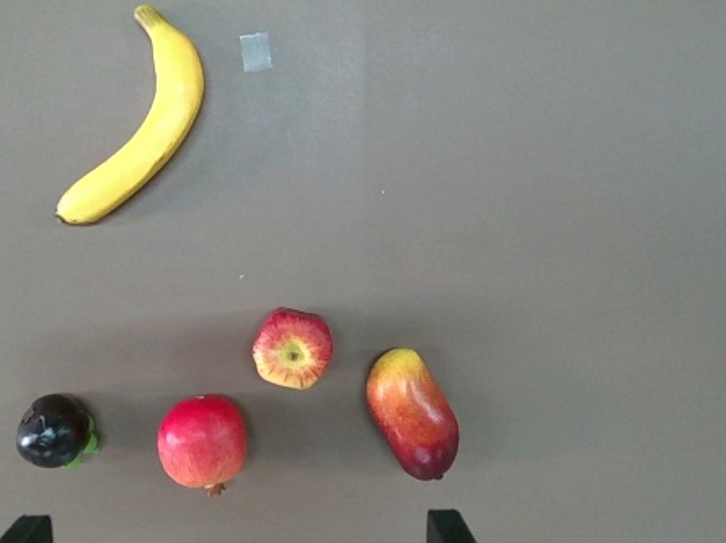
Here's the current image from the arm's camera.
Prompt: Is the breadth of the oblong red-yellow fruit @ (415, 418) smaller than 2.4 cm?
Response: no

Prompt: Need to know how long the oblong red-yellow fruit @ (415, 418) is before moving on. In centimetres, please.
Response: approximately 11.1 cm

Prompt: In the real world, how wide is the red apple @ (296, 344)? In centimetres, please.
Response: approximately 6.4 cm

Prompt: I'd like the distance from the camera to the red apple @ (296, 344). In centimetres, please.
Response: approximately 51.4 cm

